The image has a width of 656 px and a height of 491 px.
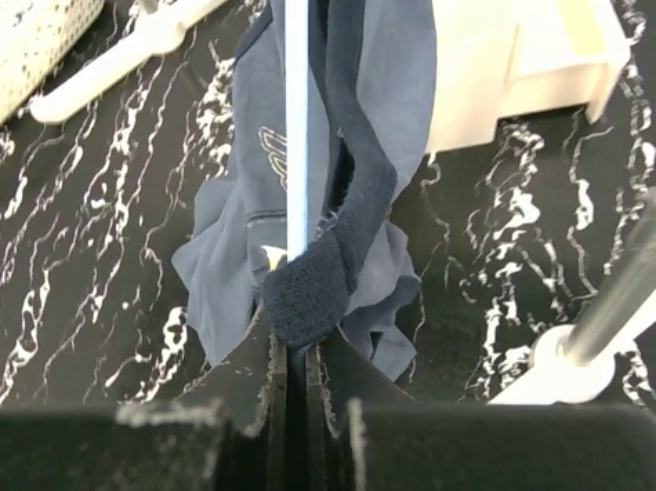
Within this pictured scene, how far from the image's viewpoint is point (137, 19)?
66.0 centimetres

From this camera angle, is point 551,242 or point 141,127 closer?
point 551,242

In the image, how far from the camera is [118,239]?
56.5cm

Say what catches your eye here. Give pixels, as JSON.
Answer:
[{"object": "light-blue hanger", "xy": [296, 82]}]

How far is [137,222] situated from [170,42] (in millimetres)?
248

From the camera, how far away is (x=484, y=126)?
1.718ft

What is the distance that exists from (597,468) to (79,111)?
28.43 inches

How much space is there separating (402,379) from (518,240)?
0.166 metres

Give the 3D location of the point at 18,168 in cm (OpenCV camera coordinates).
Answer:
(-37.1, -9.2, 62.7)

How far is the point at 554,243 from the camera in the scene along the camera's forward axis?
1.627 feet

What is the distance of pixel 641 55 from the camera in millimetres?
567

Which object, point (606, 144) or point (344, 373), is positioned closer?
point (344, 373)

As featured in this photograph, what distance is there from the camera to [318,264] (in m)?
0.109

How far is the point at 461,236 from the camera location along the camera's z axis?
1.677 ft

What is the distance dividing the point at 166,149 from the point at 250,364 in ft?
1.819

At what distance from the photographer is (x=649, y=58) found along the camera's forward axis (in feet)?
1.852

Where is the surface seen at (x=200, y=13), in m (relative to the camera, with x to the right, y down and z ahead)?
(-0.163, -0.299, 0.681)

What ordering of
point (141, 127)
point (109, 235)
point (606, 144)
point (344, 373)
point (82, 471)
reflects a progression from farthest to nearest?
point (141, 127)
point (109, 235)
point (606, 144)
point (344, 373)
point (82, 471)
